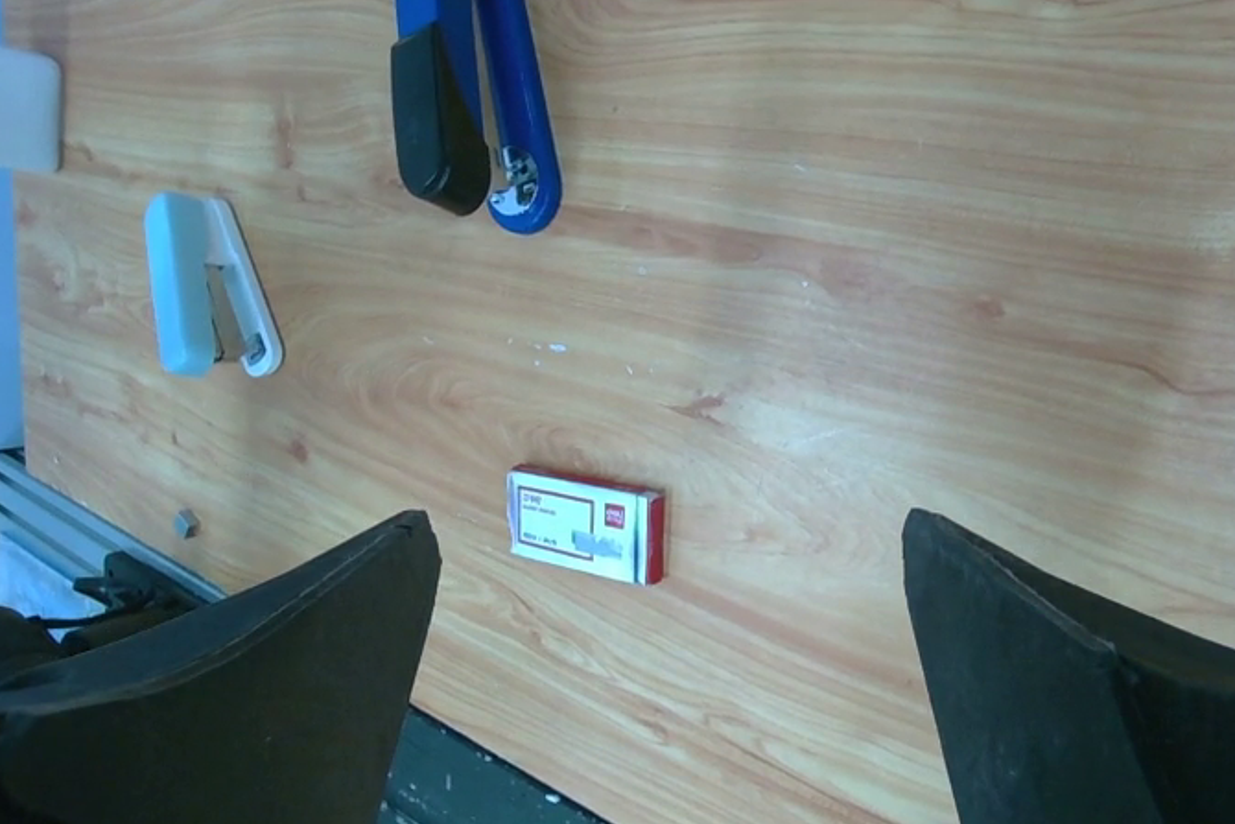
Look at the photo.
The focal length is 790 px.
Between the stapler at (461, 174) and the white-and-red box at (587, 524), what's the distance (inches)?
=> 5.8 inches
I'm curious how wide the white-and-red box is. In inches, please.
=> 1.6 inches
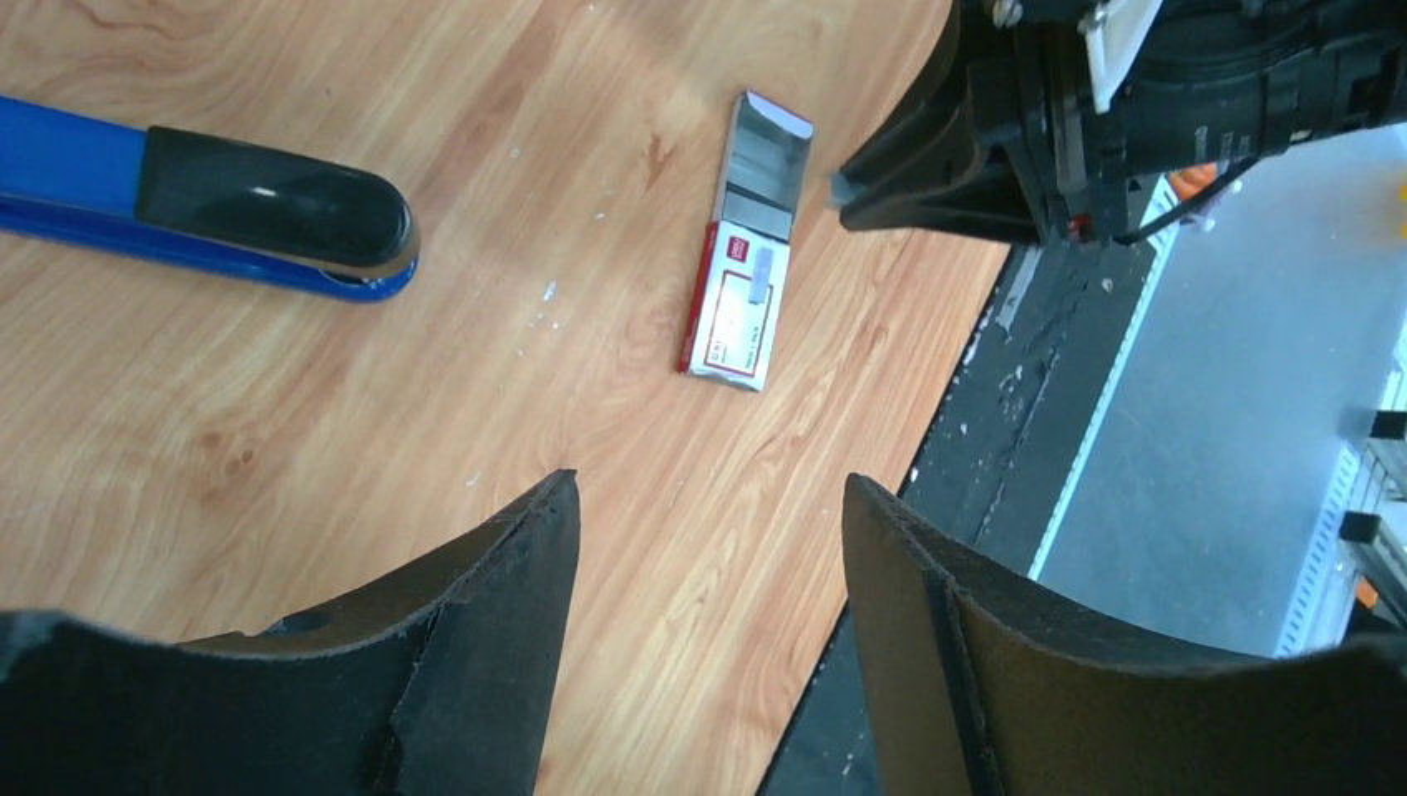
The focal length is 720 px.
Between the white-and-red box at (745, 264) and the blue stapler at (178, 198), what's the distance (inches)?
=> 7.9 inches
